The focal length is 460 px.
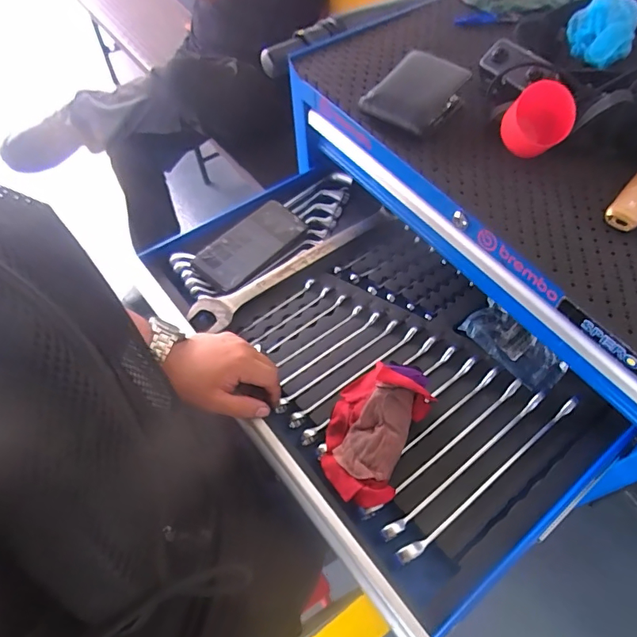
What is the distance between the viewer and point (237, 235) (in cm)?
68.9

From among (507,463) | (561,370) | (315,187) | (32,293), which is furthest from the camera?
(315,187)

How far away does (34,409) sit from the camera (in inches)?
7.93

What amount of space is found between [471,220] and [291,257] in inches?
10.54

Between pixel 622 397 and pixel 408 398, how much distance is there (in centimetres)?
22.6

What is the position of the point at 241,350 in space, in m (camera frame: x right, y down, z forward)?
(-0.080, 0.037, 0.504)

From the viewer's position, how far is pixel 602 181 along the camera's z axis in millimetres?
488

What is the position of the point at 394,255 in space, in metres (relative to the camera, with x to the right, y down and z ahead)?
(0.116, -0.090, 0.670)

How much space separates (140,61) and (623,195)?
6.325 feet

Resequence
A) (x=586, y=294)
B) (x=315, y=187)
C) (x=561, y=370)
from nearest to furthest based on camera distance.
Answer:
(x=586, y=294) → (x=561, y=370) → (x=315, y=187)

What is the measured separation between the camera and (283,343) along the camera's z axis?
59.9 centimetres

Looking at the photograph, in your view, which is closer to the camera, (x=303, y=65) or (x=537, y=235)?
(x=537, y=235)

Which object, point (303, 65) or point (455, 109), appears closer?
point (455, 109)

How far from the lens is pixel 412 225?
0.632m

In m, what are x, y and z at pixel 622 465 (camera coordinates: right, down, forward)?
(0.353, 0.170, 0.481)

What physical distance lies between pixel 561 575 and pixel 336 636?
0.637 meters

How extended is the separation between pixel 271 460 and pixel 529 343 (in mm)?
354

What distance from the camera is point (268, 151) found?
134.2 cm

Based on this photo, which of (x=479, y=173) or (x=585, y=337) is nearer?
(x=585, y=337)

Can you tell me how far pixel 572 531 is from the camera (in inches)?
45.61

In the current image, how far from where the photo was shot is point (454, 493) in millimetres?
479

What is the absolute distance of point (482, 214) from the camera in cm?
49.4

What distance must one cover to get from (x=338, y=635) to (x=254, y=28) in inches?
60.37
